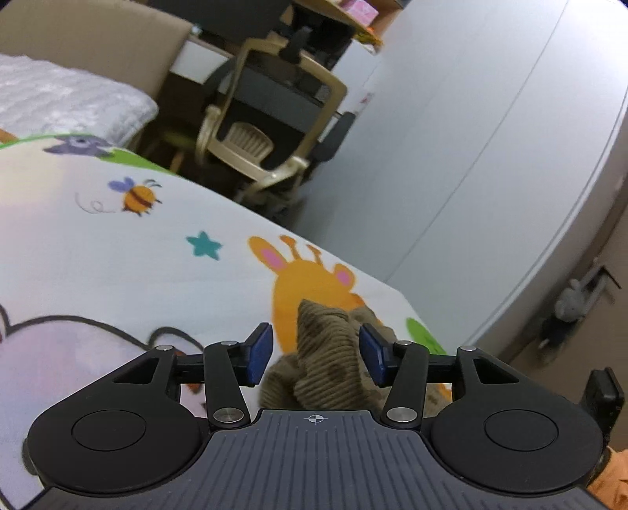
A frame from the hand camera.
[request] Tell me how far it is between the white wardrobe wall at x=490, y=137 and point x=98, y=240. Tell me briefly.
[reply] They're about 1.025 metres apart.
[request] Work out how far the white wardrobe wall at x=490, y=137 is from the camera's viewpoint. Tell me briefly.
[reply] That's 0.774 metres.
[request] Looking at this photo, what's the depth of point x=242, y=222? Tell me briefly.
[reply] That's 0.398 metres.
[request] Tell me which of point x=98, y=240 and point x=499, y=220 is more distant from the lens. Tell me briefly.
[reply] It would be point x=499, y=220.
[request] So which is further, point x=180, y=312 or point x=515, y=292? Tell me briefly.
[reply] Point x=515, y=292 is further away.
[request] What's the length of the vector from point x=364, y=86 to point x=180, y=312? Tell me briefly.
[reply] That's roughly 1.537 metres.
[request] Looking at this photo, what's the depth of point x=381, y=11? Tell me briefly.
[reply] The camera is 1.346 metres from point x=381, y=11.
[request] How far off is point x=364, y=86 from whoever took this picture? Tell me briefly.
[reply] Roughly 1.359 metres.
